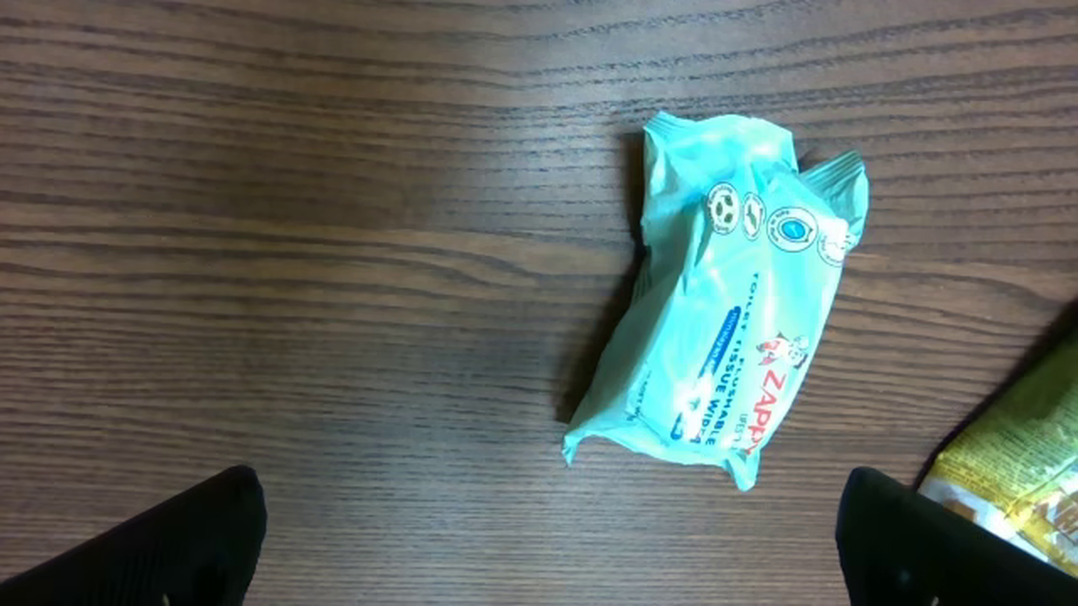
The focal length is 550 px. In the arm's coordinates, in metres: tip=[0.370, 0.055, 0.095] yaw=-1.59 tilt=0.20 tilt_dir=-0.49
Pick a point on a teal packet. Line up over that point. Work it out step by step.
Teal packet: at (753, 226)
Spot straight below the gripper: (511, 318)
Offset right in the image ≈ 0.068 m
Offset up in the image ≈ 0.037 m
Image right, in the arm's axes = (cos(yaw), sin(yaw)) = (cos(-1.59), sin(-1.59)) = (-0.019, -1.000)
Image up, in the arm's axes = (-sin(yaw), cos(yaw)) = (1.000, -0.019)
Move = offset right × image right + offset up × image up = 0.068 × (-0.019, -1.000) + 0.037 × (1.000, -0.019) = (0.036, -0.069) m
Target = tip + move = (0.370, 0.055) + (0.036, -0.069) = (0.406, -0.014) m
Length of the move = √(0.036² + (-0.069)²) = 0.078 m
Already lined up (within 0.02 m)? 0.078 ≥ 0.02, so no
